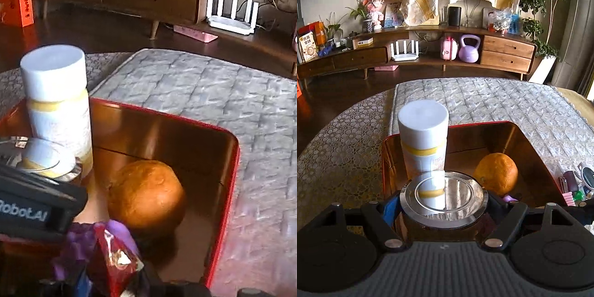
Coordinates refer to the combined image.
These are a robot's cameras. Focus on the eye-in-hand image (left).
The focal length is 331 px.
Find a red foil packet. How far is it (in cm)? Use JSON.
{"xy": [117, 270], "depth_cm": 12.2}
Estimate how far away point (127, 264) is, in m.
0.125
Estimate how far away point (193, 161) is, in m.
0.262
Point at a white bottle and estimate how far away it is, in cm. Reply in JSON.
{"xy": [59, 97], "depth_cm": 20.4}
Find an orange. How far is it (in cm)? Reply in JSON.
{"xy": [147, 194], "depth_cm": 19.8}
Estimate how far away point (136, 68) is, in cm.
40.9
